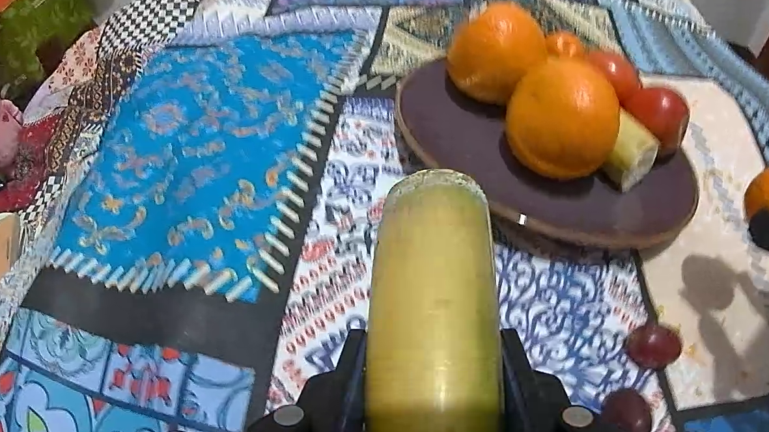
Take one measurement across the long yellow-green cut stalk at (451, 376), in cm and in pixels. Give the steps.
True size ≈ 3.5 cm
Edges: (364, 379), (502, 375)
Size in the image = sqrt((502 - 364)^2 + (379 - 375)^2) = 138 px
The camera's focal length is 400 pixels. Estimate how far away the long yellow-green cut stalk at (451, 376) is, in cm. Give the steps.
Distance from the camera = focal length * true size / size in the image = 400 * 3.5 / 138 = 10.1 cm
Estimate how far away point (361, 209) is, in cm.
19.7
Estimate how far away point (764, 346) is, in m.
0.17
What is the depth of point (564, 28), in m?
0.33
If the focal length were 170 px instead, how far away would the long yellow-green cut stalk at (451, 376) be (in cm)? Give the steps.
Distance from the camera = focal length * true size / size in the image = 170 * 3.5 / 138 = 4.3 cm
